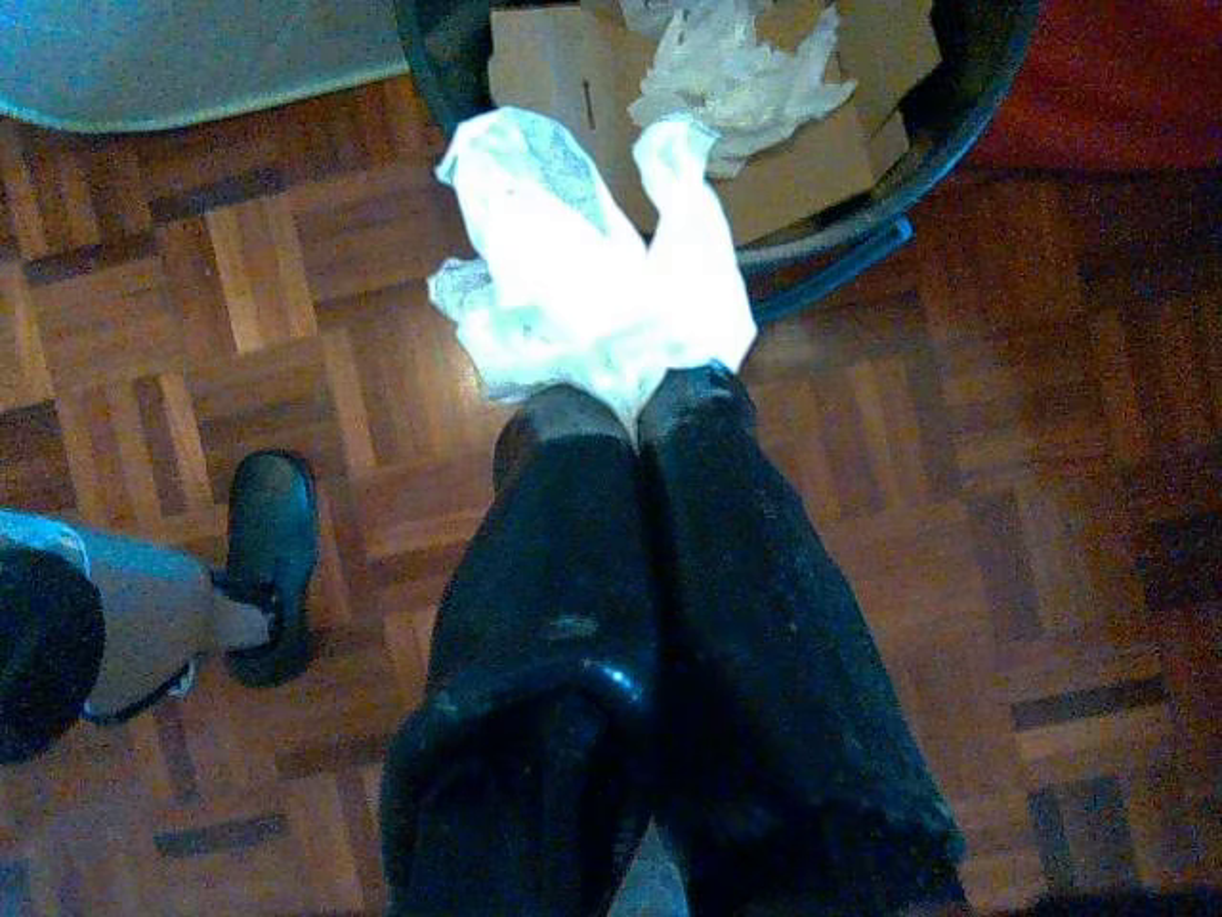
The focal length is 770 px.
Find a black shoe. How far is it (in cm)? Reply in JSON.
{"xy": [273, 505], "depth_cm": 65.0}
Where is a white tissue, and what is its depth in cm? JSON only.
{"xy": [566, 300], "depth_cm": 8.9}
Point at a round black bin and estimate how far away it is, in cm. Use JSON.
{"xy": [850, 237], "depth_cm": 36.7}
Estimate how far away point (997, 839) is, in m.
0.661
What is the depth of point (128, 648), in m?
0.399
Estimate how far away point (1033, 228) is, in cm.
61.3
